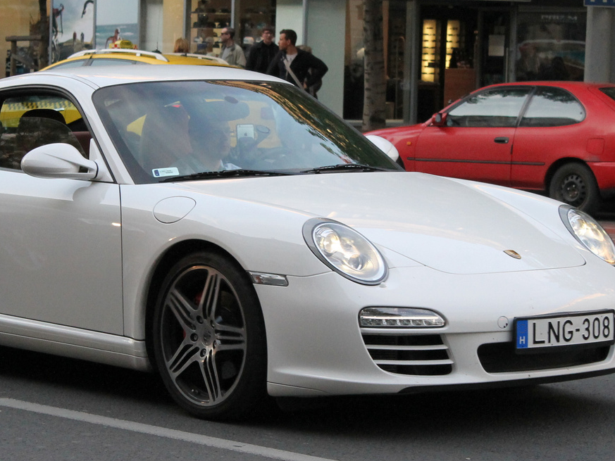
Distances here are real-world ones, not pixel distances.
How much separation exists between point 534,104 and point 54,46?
16.7 m

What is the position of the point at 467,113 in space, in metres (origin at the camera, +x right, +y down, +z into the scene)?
(1.90, -1.39, 17.66)

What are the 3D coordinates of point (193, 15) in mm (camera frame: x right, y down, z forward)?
(-2334, -4403, 30147)

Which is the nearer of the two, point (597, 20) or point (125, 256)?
point (125, 256)

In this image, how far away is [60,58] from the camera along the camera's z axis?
31435 millimetres

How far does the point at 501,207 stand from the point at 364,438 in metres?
1.30

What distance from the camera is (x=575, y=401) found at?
6.42m

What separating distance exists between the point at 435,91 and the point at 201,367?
24542 mm

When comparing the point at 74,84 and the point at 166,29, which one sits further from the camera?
the point at 166,29

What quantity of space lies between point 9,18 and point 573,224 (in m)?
27.3

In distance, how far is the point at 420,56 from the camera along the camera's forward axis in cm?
2975

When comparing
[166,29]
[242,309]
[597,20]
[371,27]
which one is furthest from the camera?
[166,29]

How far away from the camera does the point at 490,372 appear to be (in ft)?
18.1

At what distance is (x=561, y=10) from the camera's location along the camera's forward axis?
1179 inches

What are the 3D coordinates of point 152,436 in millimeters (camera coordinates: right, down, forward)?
(-595, 792, 5609)

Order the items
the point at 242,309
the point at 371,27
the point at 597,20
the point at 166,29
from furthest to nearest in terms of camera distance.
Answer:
the point at 166,29 → the point at 371,27 → the point at 597,20 → the point at 242,309

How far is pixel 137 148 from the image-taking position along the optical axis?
629cm

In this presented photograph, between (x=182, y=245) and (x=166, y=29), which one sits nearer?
(x=182, y=245)

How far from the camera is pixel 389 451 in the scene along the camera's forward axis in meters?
5.41

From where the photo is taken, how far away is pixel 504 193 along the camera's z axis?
6.67 m

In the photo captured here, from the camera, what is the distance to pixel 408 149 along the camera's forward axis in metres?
18.1

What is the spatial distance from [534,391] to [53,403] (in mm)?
2138

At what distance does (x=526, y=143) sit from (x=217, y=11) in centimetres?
1397
